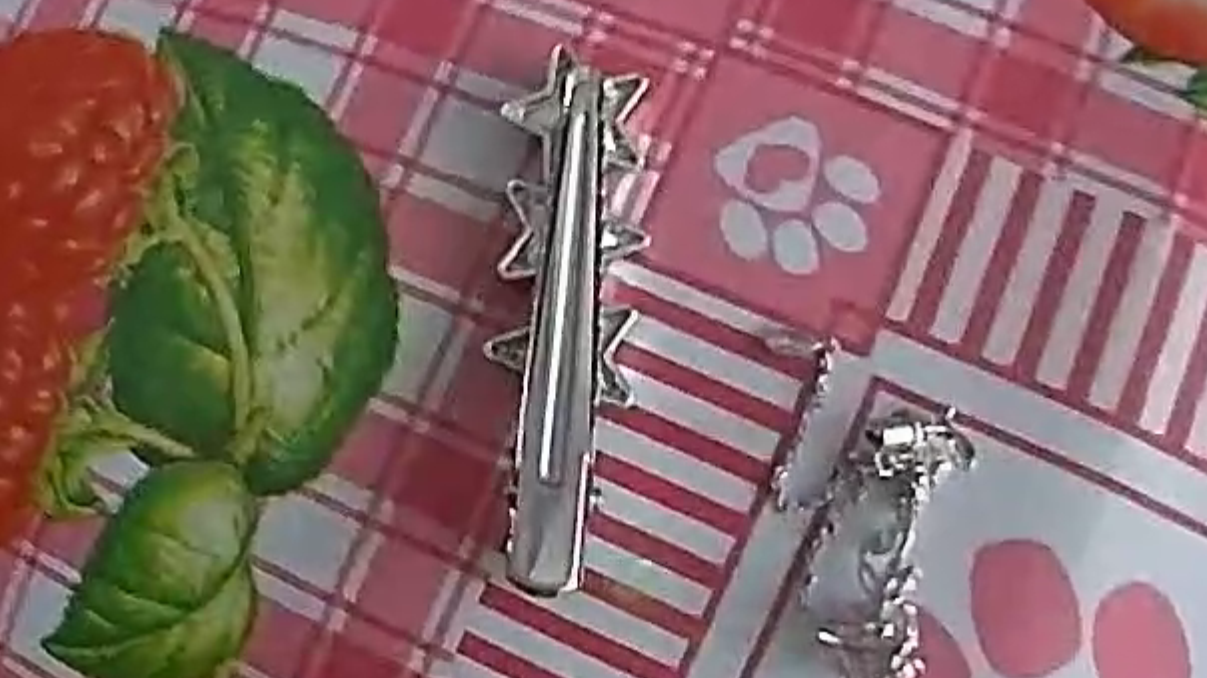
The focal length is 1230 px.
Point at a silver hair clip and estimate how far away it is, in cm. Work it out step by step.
Pixel: (584, 111)
Opposite edges: (548, 597), (580, 60)
Apparent size = √((580 - 548)² + (597 - 60)²) = 538 px
Real size ≈ 6.2 cm
Depth = focal length × real size / apparent size = 1230 × 6.2 / 538 = 14.2 cm
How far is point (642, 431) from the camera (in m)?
0.14
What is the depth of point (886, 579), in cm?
12.9
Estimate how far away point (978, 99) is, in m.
0.13
